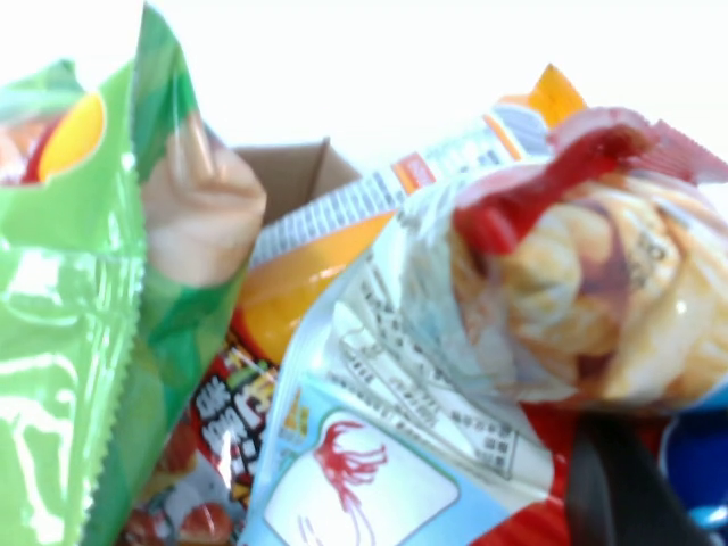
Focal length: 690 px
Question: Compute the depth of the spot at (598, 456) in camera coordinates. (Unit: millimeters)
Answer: ~101 millimetres

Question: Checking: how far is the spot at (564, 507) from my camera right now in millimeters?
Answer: ~112 millimetres

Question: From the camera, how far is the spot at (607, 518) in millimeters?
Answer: ~86 millimetres

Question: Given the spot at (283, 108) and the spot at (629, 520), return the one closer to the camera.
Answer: The spot at (629, 520)

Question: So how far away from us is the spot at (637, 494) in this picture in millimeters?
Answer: ~89 millimetres

